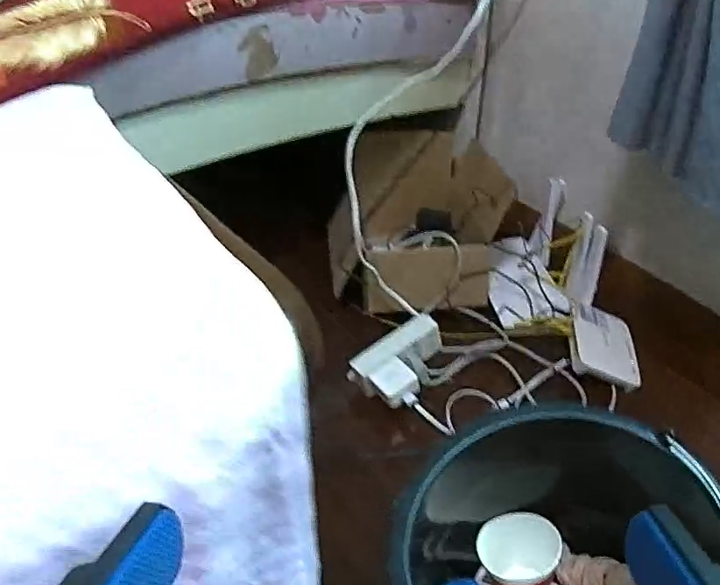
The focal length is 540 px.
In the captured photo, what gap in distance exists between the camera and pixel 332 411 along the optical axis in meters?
0.695

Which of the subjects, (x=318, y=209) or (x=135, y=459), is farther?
(x=318, y=209)

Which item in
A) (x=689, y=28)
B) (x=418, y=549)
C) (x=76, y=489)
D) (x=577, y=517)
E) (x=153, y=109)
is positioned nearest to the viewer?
(x=76, y=489)

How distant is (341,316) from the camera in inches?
33.50

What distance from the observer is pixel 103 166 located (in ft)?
0.810

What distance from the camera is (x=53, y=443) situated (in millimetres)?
113

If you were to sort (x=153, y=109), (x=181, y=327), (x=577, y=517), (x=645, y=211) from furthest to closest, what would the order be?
(x=645, y=211) > (x=153, y=109) > (x=577, y=517) > (x=181, y=327)

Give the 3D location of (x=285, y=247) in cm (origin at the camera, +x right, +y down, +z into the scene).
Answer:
(-14.3, -8.7, 101.9)

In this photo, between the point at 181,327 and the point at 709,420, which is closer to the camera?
the point at 181,327

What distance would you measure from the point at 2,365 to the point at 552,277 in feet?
2.911

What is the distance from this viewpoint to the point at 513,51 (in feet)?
2.930

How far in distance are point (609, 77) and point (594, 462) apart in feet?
2.163

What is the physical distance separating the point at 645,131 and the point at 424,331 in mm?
405

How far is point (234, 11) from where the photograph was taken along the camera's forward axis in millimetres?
623

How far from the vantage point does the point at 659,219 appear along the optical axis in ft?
2.561

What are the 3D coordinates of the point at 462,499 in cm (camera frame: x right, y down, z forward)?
(8.0, 16.1, 39.1)

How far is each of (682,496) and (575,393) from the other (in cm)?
39.0

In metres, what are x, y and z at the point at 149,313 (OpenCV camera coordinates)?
(-0.059, 0.005, 0.143)

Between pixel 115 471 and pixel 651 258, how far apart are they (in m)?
0.900

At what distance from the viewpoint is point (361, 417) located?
684 mm

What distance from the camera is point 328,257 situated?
0.987m

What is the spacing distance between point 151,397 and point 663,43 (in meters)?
0.661

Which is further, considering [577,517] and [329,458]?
[329,458]
